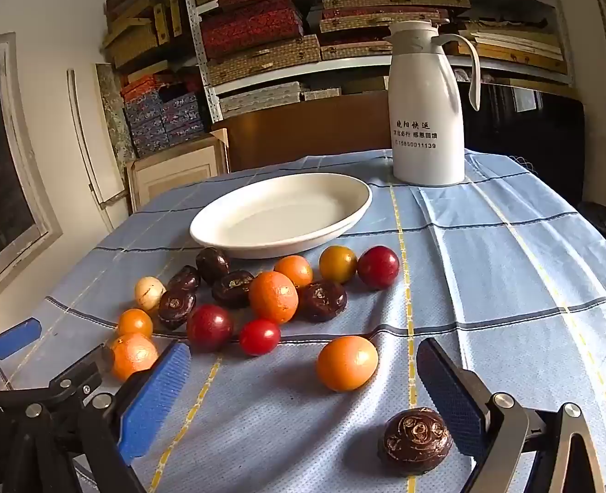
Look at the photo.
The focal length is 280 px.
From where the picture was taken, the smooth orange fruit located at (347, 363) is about 160 mm away.
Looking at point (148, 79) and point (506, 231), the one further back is point (148, 79).
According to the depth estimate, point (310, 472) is 121 mm from the camera.
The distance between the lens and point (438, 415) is 120 mm.
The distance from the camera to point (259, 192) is 493 mm.
